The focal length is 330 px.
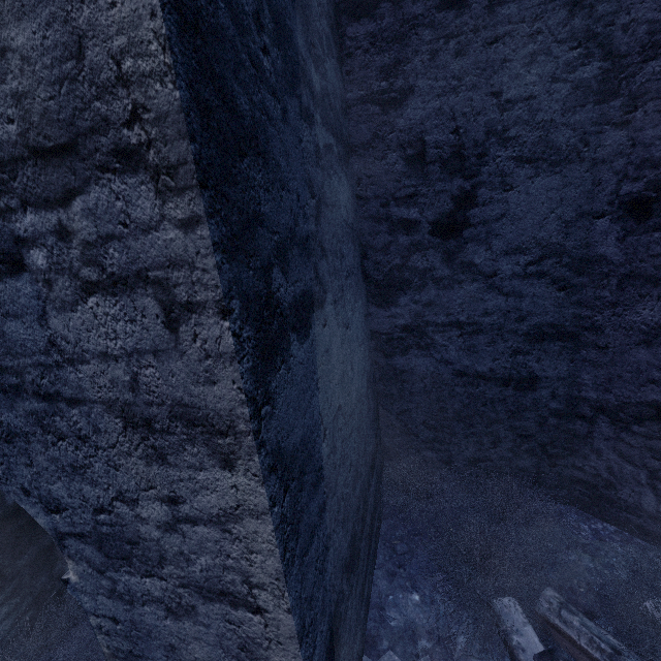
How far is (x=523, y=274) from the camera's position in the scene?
291 centimetres

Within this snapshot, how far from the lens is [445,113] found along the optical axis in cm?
273

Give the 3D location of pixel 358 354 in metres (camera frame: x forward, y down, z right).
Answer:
(2.80, 0.21, 0.24)

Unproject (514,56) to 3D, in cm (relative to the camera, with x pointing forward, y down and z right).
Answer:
(251, -209, 140)

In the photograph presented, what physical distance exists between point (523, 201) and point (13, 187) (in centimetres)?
319

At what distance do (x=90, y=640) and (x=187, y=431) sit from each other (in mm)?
2682

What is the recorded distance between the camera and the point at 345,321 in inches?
94.7

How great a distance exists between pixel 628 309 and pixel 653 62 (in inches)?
66.7

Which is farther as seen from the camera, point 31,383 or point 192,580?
point 192,580

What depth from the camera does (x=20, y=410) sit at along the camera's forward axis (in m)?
1.37

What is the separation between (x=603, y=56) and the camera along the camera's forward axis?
7.82 feet

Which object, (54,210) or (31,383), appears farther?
(31,383)

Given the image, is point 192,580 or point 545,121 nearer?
point 192,580

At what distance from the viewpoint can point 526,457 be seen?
3.37 meters

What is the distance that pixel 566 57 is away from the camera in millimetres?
2438

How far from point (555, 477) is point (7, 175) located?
4.48 meters

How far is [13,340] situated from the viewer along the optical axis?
1.25 metres

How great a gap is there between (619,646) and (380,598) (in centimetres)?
154

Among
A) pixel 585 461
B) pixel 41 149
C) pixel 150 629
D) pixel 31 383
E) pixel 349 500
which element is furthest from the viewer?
pixel 585 461

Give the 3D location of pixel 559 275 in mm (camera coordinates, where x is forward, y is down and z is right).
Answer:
(2842, -475, 1967)

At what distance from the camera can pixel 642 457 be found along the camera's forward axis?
2.79 metres

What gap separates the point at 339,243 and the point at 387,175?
1092 millimetres

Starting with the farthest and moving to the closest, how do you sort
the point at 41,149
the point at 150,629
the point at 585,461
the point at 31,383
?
the point at 585,461, the point at 150,629, the point at 31,383, the point at 41,149
